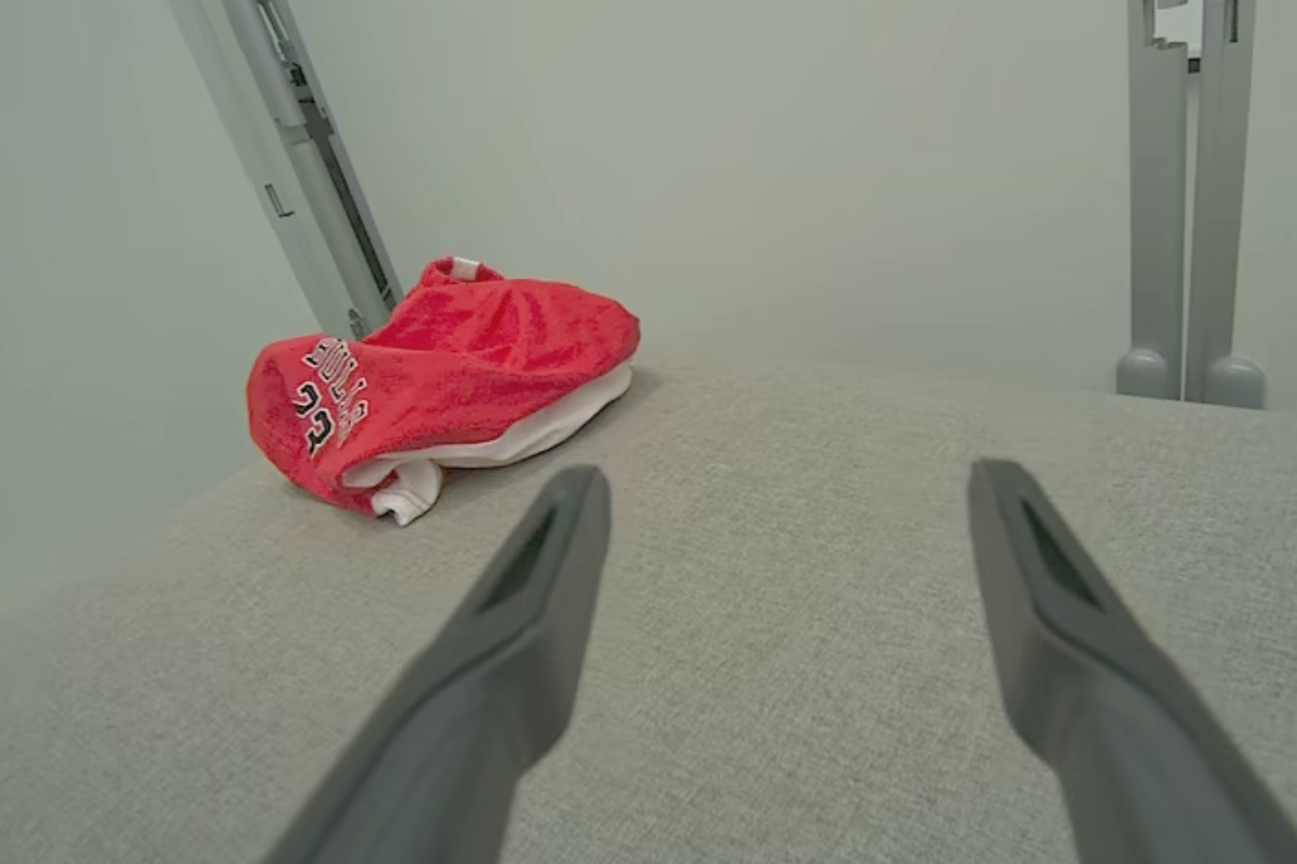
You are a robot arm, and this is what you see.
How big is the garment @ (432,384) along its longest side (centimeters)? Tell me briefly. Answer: The longest measurement of the garment @ (432,384) is around 20.5 cm.
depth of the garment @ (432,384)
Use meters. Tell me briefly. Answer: The camera is separated from the garment @ (432,384) by 0.438 m.
